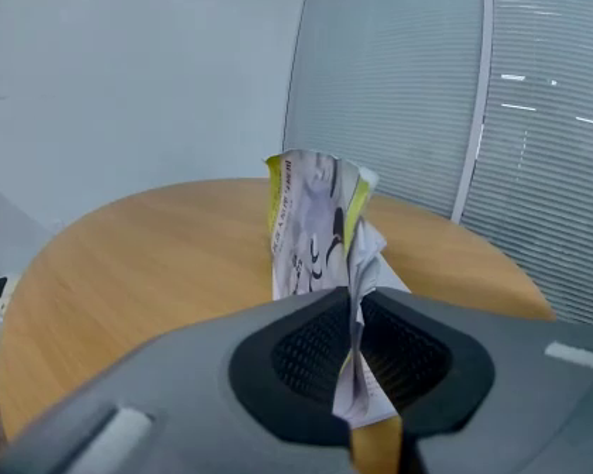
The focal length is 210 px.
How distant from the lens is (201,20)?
2.915 ft

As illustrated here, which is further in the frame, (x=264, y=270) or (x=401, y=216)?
(x=401, y=216)

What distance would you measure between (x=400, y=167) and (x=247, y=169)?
39.24 inches

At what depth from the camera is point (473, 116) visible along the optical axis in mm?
479

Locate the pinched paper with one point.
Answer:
(311, 223)

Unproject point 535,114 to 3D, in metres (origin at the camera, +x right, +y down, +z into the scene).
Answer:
(0.738, -0.349, 0.320)

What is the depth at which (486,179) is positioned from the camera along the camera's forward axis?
520 mm

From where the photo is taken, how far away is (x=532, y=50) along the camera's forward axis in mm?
231

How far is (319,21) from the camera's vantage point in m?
0.864

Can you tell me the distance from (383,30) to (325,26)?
16.81 inches

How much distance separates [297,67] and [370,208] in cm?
110.3

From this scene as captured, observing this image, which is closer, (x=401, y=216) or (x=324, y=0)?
(x=401, y=216)

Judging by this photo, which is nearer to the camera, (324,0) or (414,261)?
(414,261)

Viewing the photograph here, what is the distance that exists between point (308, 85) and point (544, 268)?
143.5cm

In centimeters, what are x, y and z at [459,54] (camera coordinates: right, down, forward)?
(56.7, -65.3, 43.3)

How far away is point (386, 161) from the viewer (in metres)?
0.809

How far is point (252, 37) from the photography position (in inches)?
40.21

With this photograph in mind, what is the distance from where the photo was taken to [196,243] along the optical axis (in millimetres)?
384
